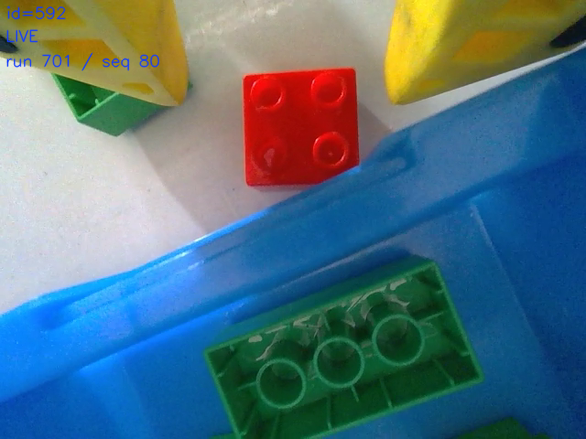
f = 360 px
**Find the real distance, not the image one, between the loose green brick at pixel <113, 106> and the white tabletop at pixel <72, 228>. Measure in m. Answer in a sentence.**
distance from the loose green brick at pixel <113, 106> to the white tabletop at pixel <72, 228> is roughly 0.048 m

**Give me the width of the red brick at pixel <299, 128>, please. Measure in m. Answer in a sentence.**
The red brick at pixel <299, 128> has a width of 0.031 m.

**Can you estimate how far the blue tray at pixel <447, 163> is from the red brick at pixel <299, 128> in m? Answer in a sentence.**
From the red brick at pixel <299, 128> to the blue tray at pixel <447, 163> it is 0.047 m.

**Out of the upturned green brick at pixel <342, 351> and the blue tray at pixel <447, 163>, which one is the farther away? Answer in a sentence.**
As for the upturned green brick at pixel <342, 351> and the blue tray at pixel <447, 163>, the farther away is the upturned green brick.

